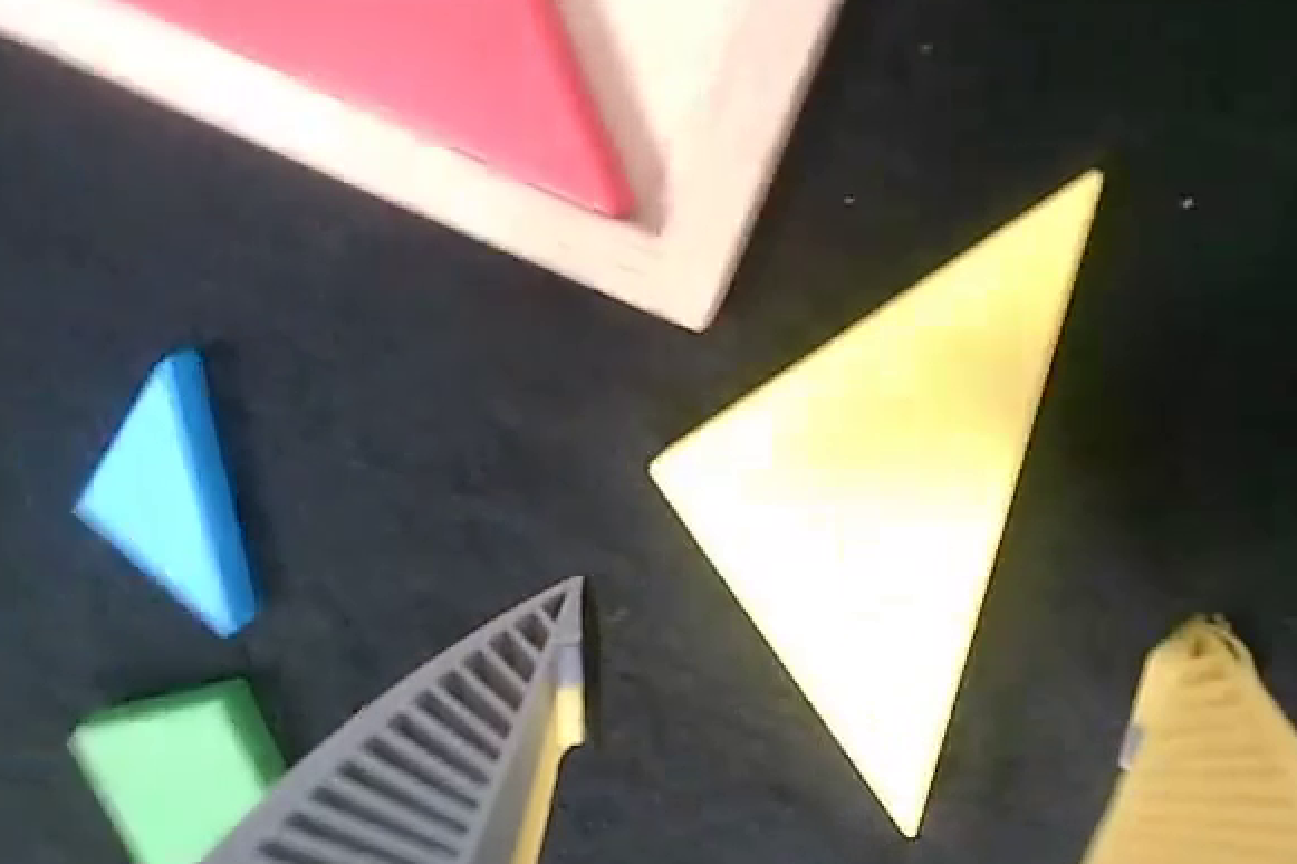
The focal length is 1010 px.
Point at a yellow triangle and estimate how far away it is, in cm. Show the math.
Location: (898, 490)
Edge pixels: (710, 419), (1010, 505)
Apparent size = √((1010 - 710)² + (505 - 419)²) = 312 px
Physical size ≈ 4.5 cm
Distance from the camera = focal length · physical size / apparent size = 1010 · 4.5 / 312 = 14.6 cm
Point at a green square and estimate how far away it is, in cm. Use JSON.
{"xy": [173, 773], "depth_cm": 20.5}
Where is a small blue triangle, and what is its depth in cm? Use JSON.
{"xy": [173, 490], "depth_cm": 18.2}
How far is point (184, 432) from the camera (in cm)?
17.9
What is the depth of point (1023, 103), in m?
0.128
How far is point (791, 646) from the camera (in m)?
0.158
